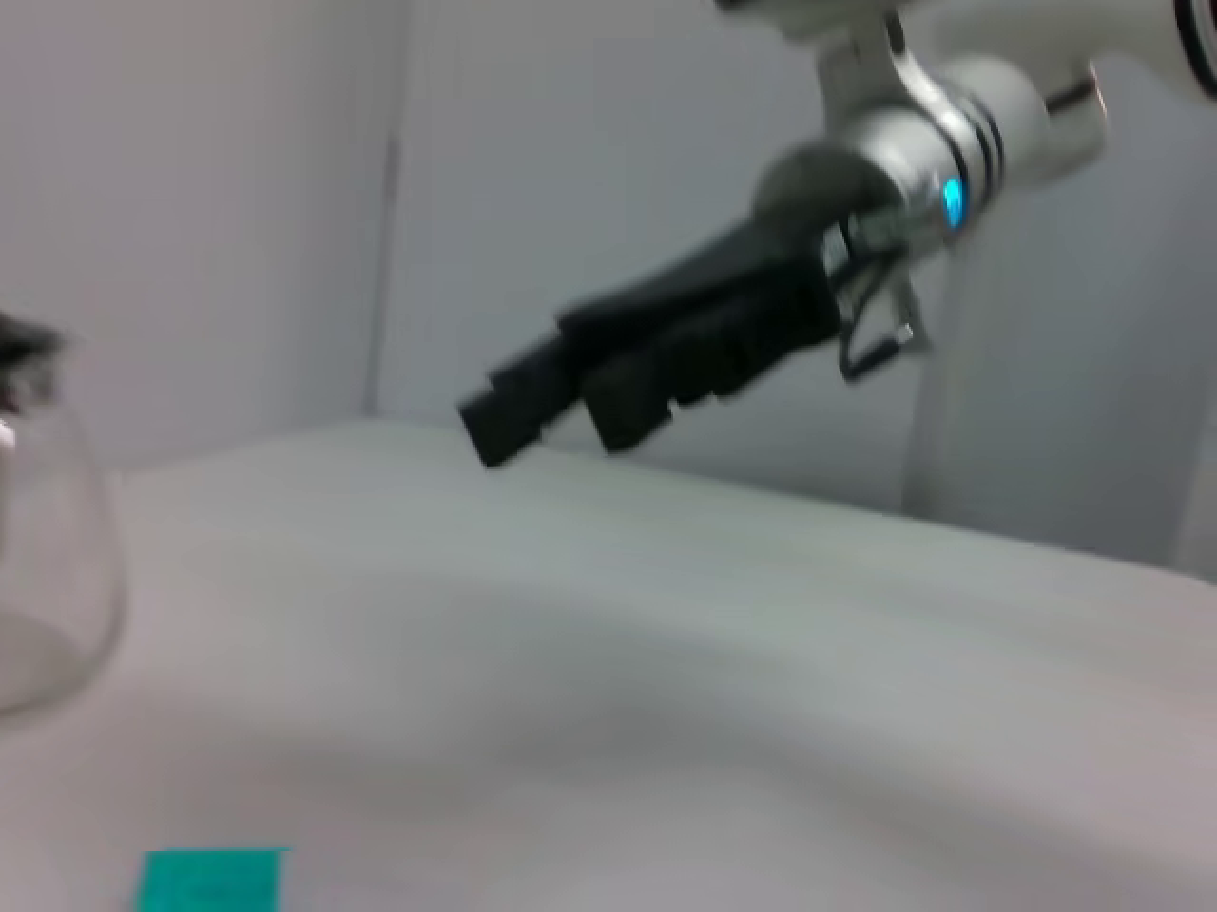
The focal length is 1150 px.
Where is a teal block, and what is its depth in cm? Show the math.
Location: (210, 882)
Opposite edges: (139, 879), (280, 879)
Size in the image = 280 - 139 = 141 px
Actual size: about 3.2 cm
Distance = focal length * actual size / size in the image = 1150 * 3.2 / 141 = 26.1 cm
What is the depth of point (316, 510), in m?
0.623
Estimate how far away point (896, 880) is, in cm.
33.1
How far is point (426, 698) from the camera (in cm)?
41.2
